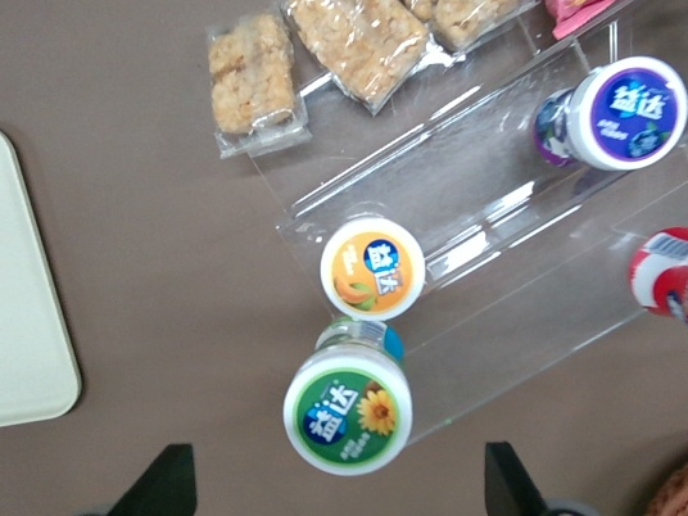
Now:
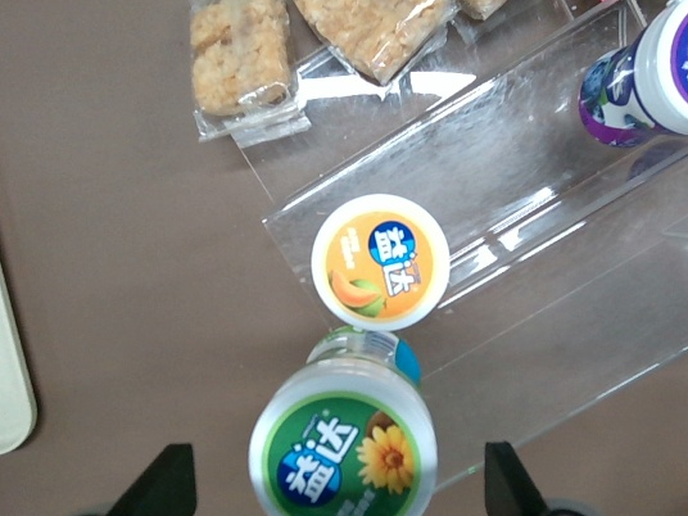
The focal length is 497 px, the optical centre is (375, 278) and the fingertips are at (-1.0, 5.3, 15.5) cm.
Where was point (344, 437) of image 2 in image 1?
[348, 398]
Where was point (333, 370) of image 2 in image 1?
[339, 353]
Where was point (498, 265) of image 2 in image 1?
[464, 267]
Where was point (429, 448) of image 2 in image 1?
[406, 404]
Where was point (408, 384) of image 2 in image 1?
[393, 361]
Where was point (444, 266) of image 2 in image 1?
[421, 271]
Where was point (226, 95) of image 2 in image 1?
[242, 119]
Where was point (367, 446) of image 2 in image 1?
[364, 403]
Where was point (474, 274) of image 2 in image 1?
[445, 274]
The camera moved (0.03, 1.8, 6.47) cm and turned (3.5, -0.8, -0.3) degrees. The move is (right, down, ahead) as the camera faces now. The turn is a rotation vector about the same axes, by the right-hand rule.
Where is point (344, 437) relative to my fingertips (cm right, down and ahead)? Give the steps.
Same point in image 1: (348, 398)
Lens distortion: small
Corrected for the turn = (348, 398) rotated by (-3.5, 0.8, 0.3) degrees = (354, 430)
Disparity in x = 354 - 344 = 10 px
Pixels from centre = 354 - 375 = -21 px
Depth = (focal length · move right - pixels from centre · move ahead) / disparity = (497 · 0.03 - (-21) · 6.47) / 10 = (14.91 - (-135.87)) / 10 = 150.78 / 10 = 15.1 cm
Right of the camera = (x - centre x) · depth / focal length = (344 - 375) · 15.1 / 497 = -0.9 cm
Down from the camera = (y - centre y) · depth / focal length = (437 - 278) · 15.1 / 497 = 4.8 cm
From the fingertips = (right, down, depth) - fingertips = (-0.9, 4.8, 15.1) - (-1.0, 5.3, 15.5) = (0.1, -0.5, -0.4) cm
Would the fingertips close on that exact spot? yes
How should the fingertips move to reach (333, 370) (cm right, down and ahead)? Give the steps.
Same point in image 1: (339, 353)
Lens distortion: small
Corrected for the turn = (339, 353) rotated by (-3.5, 0.8, 0.3) degrees = (345, 384)
Disparity in y = 384 - 370 = 14 px
Pixels from centre = 384 - 278 = 106 px
Depth = (focal length · move down - pixels from centre · move ahead) / disparity = (497 · 1.8 - 106 · 6.47) / 14 = (894.6 - 685.82) / 14 = 208.78 / 14 = 14.9 cm
Right of the camera = (x - centre x) · depth / focal length = (333 - 375) · 14.9 / 497 = -1.3 cm
Down from the camera = (y - centre y) · depth / focal length = (370 - 278) · 14.9 / 497 = 2.8 cm
From the fingertips = (right, down, depth) - fingertips = (-1.3, 2.8, 14.9) - (-1.0, 5.3, 15.5) = (-0.3, -2.5, -0.6) cm
Would the fingertips close on that exact spot? no
